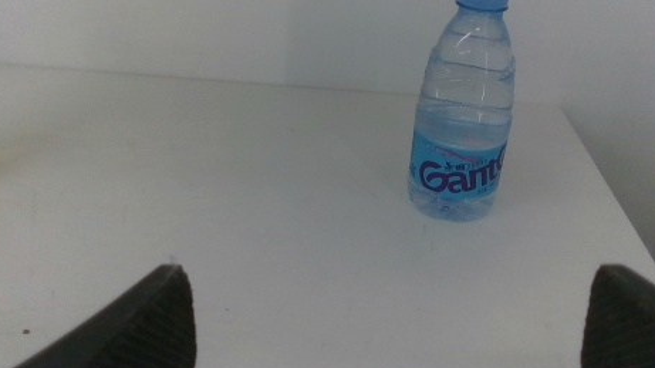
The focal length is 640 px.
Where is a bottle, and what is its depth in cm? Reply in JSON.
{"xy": [462, 122], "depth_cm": 41.1}
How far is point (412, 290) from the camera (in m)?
0.379
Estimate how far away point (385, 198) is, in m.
0.470
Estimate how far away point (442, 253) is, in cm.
41.4
